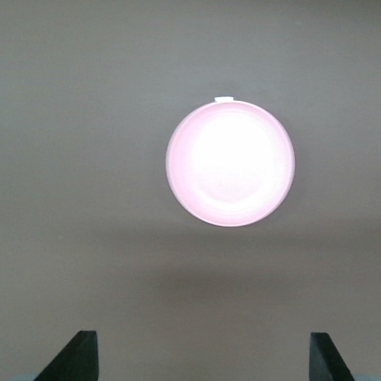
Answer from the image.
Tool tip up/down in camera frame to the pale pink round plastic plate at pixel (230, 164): up
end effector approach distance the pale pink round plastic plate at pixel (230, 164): 0.427 m
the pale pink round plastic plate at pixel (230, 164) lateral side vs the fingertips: right
